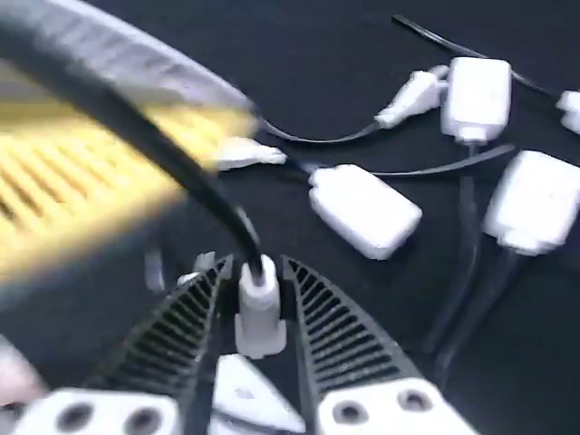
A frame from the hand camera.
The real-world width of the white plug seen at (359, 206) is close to 0.036 m.
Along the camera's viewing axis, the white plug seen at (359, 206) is 0.212 m out.
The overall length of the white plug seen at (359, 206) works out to 0.061 m.
